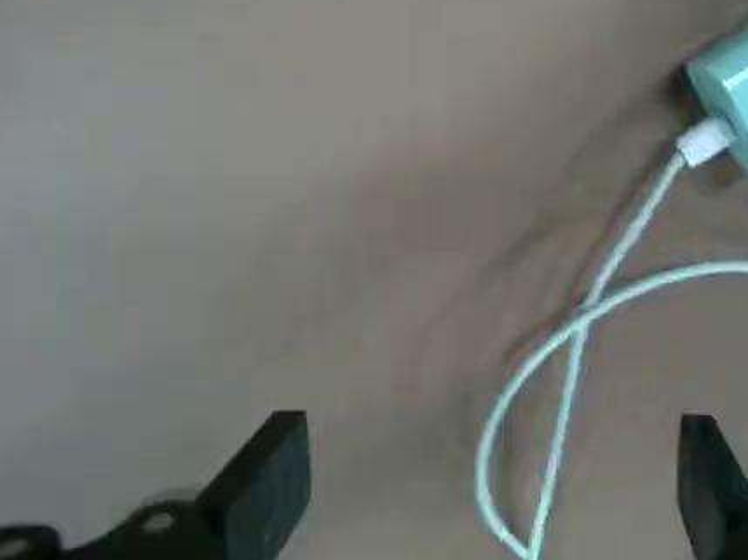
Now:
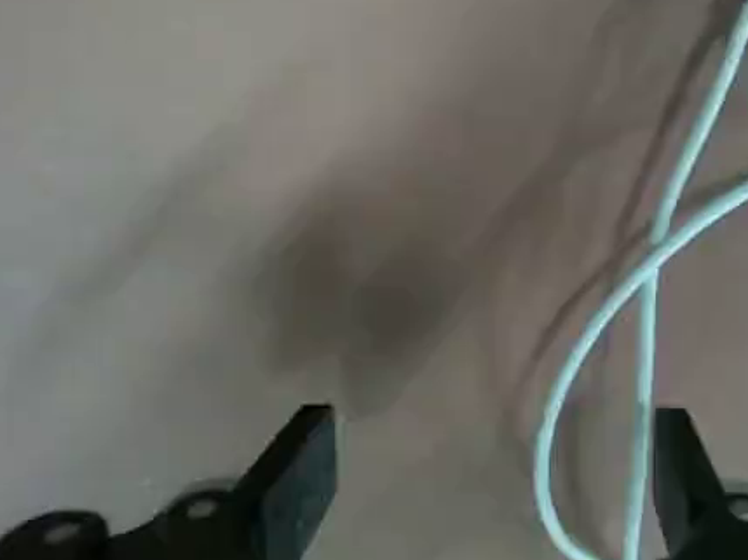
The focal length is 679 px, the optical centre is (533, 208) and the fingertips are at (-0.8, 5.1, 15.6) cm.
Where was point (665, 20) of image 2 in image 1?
[618, 153]
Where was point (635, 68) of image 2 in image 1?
[593, 182]
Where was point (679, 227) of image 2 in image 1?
[609, 296]
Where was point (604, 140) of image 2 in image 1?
[564, 223]
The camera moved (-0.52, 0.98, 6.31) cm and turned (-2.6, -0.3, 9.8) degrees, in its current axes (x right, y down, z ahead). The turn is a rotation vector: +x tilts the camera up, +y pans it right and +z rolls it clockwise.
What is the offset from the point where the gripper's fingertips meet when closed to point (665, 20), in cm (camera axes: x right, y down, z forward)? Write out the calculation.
Match in image 1: (618, 153)
Lens distortion: small
With the camera's turn undone = (618, 153) rotated by (2.6, 0.3, -9.8) degrees = (609, 108)
Shift in y = 108 - 20 = 88 px
Pixels from centre = 108 - 208 = -100 px
Depth = (focal length · move down - pixels from centre · move ahead) / shift = (679 · 0.98 - (-100) · 6.31) / 88 = (665.42 - (-631)) / 88 = 1296.42 / 88 = 14.7 cm
Right of the camera = (x - centre x) · depth / focal length = (665 - 533) · 14.7 / 679 = 2.9 cm
Down from the camera = (y - centre y) · depth / focal length = (20 - 208) · 14.7 / 679 = -4.1 cm
Offset = (right, down, depth) - fingertips = (2.9, -4.1, 14.7) - (-0.8, 5.1, 15.6) = (3.7, -9.2, -0.9) cm
If I closed now, would that point be between the fingertips? no
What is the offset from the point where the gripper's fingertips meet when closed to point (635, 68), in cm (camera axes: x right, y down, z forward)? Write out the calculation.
Match in image 1: (593, 182)
Lens distortion: small
With the camera's turn undone = (593, 182) rotated by (2.6, 0.3, -9.8) degrees = (589, 141)
Shift in y = 141 - 68 = 73 px
Pixels from centre = 141 - 208 = -67 px
Depth = (focal length · move down - pixels from centre · move ahead) / shift = (679 · 0.98 - (-67) · 6.31) / 73 = (665.42 - (-422.77)) / 73 = 1088.19 / 73 = 14.9 cm
Right of the camera = (x - centre x) · depth / focal length = (635 - 533) · 14.9 / 679 = 2.2 cm
Down from the camera = (y - centre y) · depth / focal length = (68 - 208) · 14.9 / 679 = -3.1 cm
Offset = (right, down, depth) - fingertips = (2.2, -3.1, 14.9) - (-0.8, 5.1, 15.6) = (3.0, -8.2, -0.7) cm
If I closed now, would that point be between the fingertips? no
